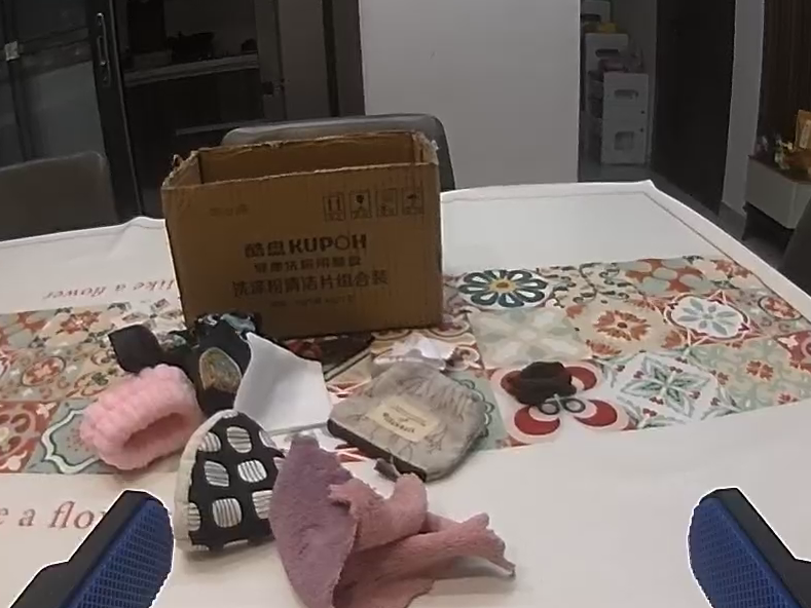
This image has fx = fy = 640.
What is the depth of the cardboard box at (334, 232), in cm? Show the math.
Real size ≈ 23.2 cm
Endpoints: (168, 240), (441, 228)
Size in the image = √((441 - 168)² + (240 - 228)²) = 273 px
Depth = focal length × real size / size in the image = 640 × 23.2 / 273 = 54.4 cm
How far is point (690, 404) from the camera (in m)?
0.45
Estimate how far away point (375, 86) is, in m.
1.62
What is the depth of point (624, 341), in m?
0.54
